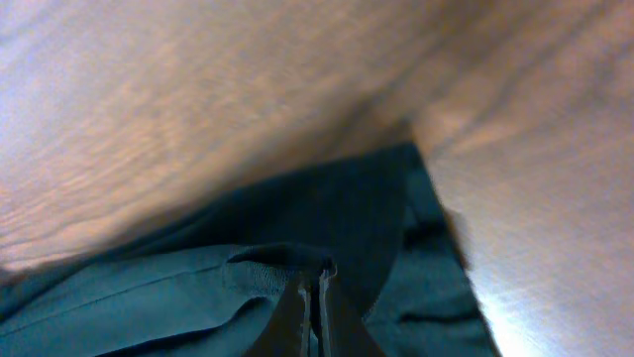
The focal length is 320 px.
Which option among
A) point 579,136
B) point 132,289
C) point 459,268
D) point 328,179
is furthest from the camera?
point 132,289

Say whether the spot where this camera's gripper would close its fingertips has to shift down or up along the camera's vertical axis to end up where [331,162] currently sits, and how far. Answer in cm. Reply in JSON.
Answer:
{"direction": "up", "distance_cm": 4.4}

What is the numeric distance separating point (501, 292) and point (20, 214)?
16.71 inches

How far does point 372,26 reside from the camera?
0.175m

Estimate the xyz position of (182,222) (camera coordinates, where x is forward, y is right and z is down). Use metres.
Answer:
(0.242, -0.099, 0.034)

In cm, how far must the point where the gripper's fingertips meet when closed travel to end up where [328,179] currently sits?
10.4

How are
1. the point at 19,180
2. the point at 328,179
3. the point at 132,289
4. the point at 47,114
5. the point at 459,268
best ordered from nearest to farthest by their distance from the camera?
1. the point at 459,268
2. the point at 328,179
3. the point at 132,289
4. the point at 47,114
5. the point at 19,180

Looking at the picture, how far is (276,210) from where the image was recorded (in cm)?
20.8

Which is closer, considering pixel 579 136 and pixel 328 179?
pixel 579 136

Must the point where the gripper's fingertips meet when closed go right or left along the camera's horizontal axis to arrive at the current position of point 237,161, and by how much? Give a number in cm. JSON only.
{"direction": "left", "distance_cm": 5.2}

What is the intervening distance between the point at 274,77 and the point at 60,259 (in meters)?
0.280

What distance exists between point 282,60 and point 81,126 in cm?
19.6

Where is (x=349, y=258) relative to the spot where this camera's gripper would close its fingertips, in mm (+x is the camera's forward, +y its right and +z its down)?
(94, 21, 13)

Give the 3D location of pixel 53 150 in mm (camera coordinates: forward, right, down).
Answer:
(289, -236, -24)

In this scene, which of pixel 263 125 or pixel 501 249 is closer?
pixel 501 249

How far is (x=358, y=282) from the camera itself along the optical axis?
187 mm

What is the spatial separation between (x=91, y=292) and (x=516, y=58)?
0.346m

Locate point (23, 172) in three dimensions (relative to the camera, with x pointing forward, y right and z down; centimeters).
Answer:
(31.1, -28.4, -0.5)

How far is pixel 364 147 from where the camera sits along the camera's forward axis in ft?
0.604

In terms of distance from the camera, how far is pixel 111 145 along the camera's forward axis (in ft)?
0.855

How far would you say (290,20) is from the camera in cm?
19.2

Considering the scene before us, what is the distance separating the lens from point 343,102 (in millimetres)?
186

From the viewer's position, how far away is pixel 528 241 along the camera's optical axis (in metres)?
0.159

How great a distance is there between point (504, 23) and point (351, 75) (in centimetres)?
7.8

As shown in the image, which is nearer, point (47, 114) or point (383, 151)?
point (383, 151)

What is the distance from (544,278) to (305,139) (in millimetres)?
146

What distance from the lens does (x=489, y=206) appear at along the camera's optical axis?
0.538 ft
